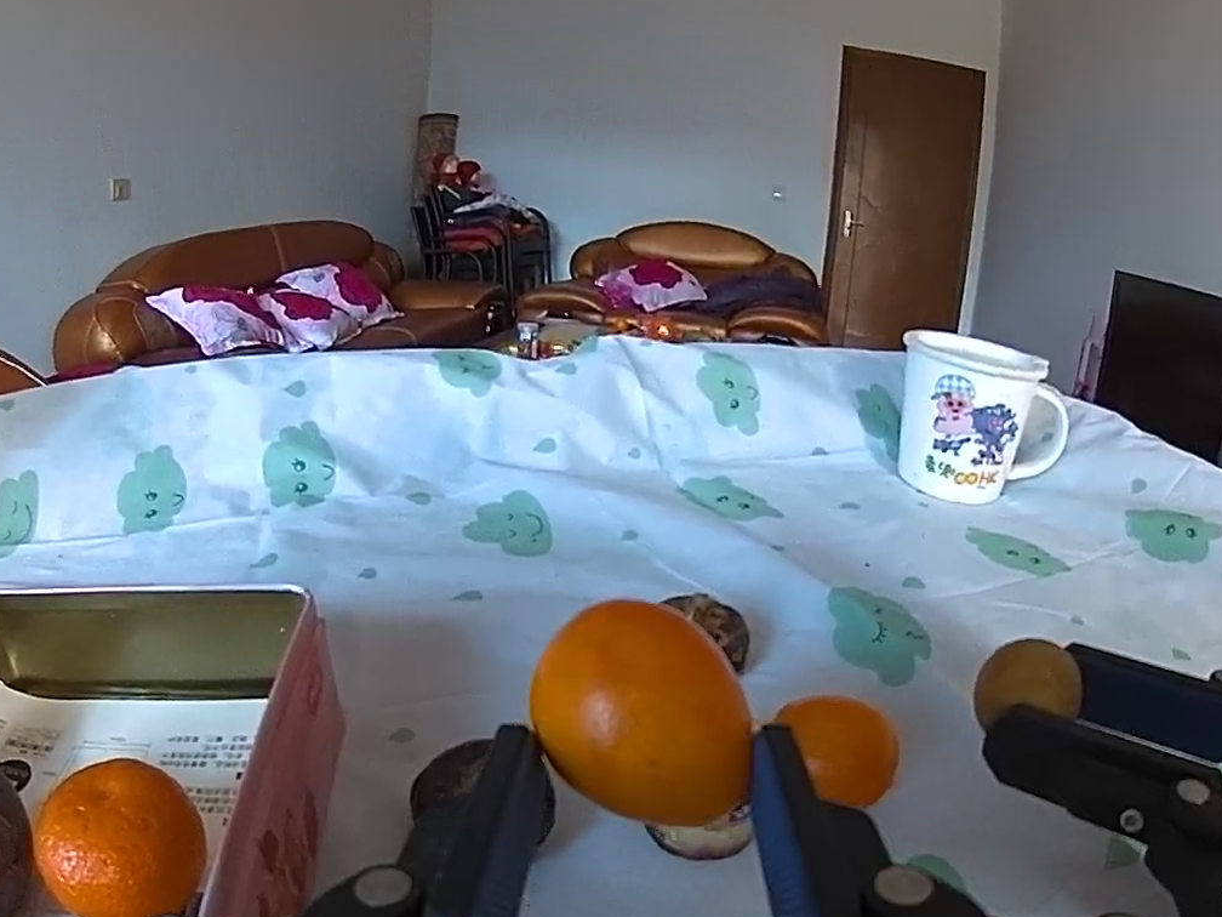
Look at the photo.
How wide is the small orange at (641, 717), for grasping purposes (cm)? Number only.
3.5

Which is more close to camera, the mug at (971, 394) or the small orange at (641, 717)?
small orange

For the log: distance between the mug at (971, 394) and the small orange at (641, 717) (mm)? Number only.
385

